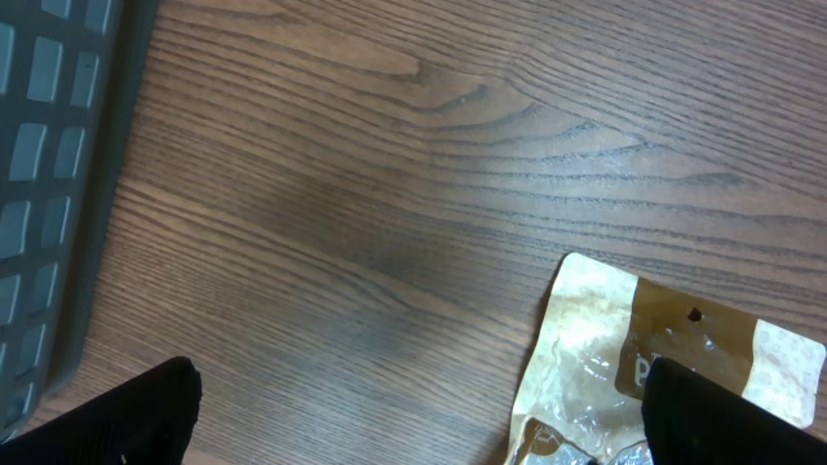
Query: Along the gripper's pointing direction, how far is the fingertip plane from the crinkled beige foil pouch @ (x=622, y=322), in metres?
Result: 0.127 metres
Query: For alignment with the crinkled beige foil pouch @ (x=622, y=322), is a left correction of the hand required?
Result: no
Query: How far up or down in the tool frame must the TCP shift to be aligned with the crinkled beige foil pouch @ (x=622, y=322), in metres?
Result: down by 0.083 metres
